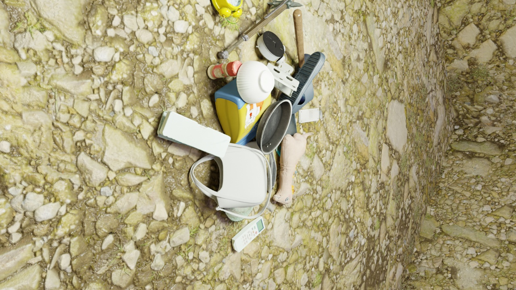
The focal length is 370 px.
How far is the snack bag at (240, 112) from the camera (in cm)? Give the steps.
Edge pixels: (267, 94), (244, 144)
True span across the line of sight ≈ 16.8 cm
Apparent span = √((267 - 244)² + (144 - 94)²) = 55 px
Distance from the camera = focal length × true span / apparent span = 370 × 16.8 / 55 = 113.0 cm
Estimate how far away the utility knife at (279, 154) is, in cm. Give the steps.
Edge pixels: (275, 151), (295, 168)
True span across the line of sight ≈ 9.9 cm
Apparent span = √((295 - 275)² + (168 - 151)²) = 26 px
Distance from the camera = focal length × true span / apparent span = 370 × 9.9 / 26 = 140.9 cm
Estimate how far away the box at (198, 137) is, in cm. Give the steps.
Edge pixels: (159, 122), (228, 145)
True span across the line of sight ≈ 19.3 cm
Apparent span = √((228 - 159)² + (145 - 122)²) = 73 px
Distance from the camera = focal length × true span / apparent span = 370 × 19.3 / 73 = 97.8 cm
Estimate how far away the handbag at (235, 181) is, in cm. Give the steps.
Edge pixels: (189, 174), (272, 175)
True span across the line of sight ≈ 23.6 cm
Apparent span = √((272 - 189)² + (175 - 174)²) = 83 px
Distance from the camera = focal length × true span / apparent span = 370 × 23.6 / 83 = 105.2 cm
